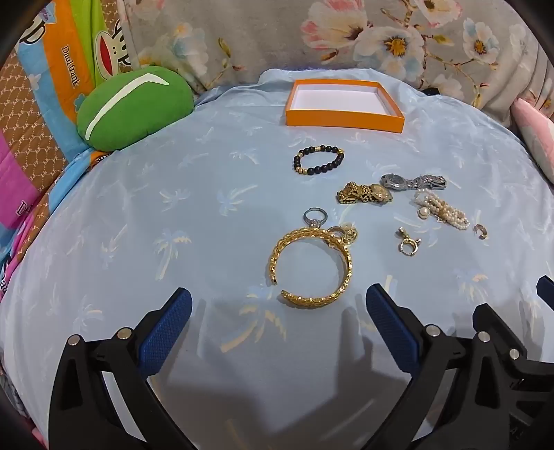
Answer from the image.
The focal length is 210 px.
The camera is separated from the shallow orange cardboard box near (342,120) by 30.9 centimeters.
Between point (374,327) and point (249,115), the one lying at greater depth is point (249,115).
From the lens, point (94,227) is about 20.9 centimeters away.
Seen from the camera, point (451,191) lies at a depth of 18.9 centimeters.
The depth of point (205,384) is 9.5 centimeters.
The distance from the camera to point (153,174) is 27.7 centimeters.
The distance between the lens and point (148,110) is 41.8 centimeters.
